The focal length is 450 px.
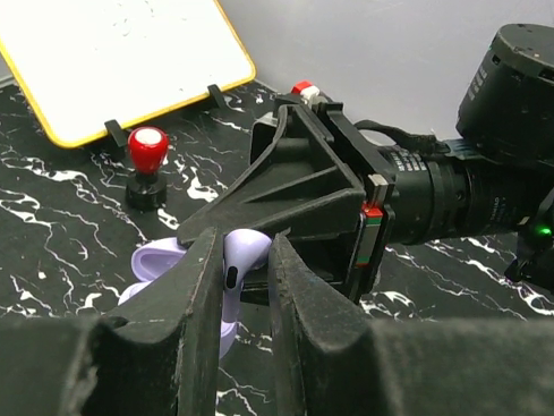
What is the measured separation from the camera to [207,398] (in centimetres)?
10.2

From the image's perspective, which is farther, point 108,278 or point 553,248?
point 108,278

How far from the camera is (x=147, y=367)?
1.83 inches

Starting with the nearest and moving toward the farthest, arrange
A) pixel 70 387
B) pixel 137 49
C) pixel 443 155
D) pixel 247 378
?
1. pixel 70 387
2. pixel 443 155
3. pixel 247 378
4. pixel 137 49

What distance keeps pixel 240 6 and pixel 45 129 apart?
0.367m

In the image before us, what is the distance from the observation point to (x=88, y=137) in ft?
1.446

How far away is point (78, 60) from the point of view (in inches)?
18.01

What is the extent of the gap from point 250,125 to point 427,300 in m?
0.296

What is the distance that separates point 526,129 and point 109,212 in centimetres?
34.8

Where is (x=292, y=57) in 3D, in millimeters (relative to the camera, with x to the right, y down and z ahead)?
(23, -223, 650)

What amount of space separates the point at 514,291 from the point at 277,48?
0.447 m

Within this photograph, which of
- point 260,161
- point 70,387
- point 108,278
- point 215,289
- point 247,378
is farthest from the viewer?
point 108,278

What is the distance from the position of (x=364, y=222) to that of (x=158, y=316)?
0.443 ft

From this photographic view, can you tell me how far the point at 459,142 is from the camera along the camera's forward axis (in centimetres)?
25.1

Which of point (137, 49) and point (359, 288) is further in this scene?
point (137, 49)

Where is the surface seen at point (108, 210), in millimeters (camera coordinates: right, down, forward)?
(-163, 2, 421)

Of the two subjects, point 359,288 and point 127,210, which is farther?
point 127,210

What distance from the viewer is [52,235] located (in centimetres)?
38.6

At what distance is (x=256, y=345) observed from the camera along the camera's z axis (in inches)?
14.17

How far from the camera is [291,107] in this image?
0.851 feet

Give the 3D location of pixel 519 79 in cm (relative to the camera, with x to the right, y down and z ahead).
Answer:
(11.1, -5.9, 20.6)

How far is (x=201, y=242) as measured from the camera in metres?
0.133

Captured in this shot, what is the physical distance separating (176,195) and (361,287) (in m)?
0.274
